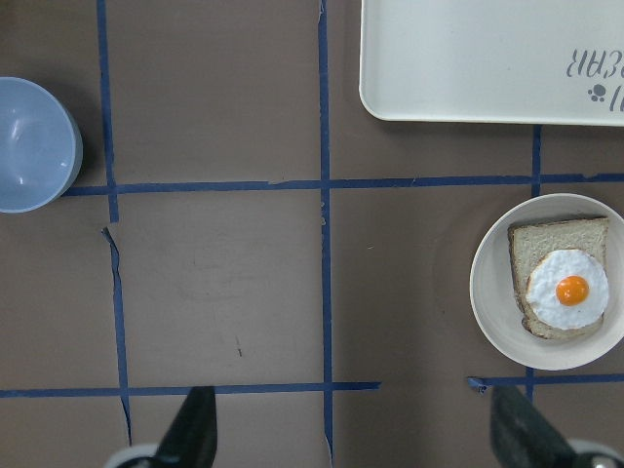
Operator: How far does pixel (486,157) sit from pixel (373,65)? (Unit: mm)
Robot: 163
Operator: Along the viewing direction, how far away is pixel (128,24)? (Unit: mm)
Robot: 493
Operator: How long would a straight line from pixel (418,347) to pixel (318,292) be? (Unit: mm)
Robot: 136
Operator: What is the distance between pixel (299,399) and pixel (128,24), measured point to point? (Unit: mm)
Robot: 468
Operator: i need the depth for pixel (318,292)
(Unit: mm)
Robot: 526
